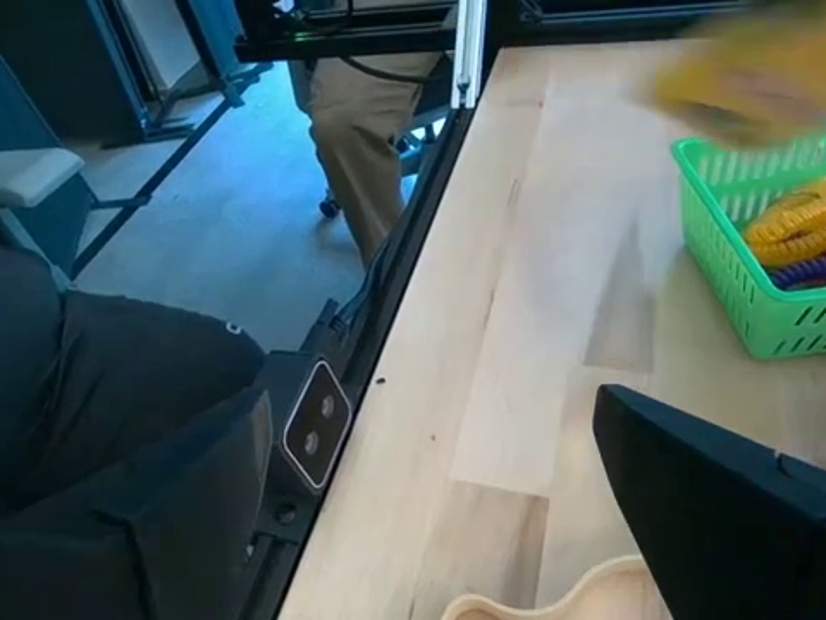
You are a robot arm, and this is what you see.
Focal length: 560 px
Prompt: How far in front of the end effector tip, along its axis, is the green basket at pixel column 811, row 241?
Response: 153 millimeters.

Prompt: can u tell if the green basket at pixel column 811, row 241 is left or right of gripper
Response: Right.

